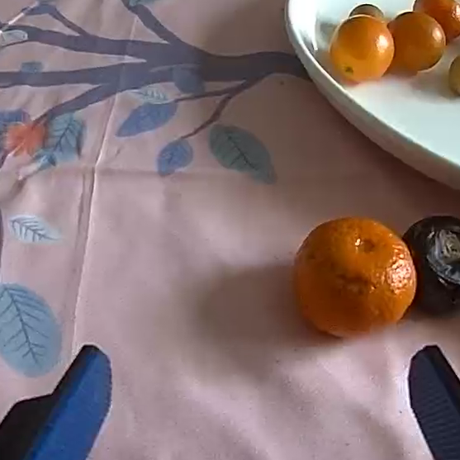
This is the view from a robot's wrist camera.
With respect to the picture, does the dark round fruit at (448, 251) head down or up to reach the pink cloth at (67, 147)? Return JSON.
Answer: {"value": "up"}
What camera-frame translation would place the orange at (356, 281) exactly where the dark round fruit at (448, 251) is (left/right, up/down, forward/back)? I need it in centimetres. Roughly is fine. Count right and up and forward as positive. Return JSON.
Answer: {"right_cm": 4, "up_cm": 1, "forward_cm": 3}
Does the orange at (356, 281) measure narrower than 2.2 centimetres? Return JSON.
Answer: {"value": false}
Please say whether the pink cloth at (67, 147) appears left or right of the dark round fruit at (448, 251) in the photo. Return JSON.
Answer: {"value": "left"}
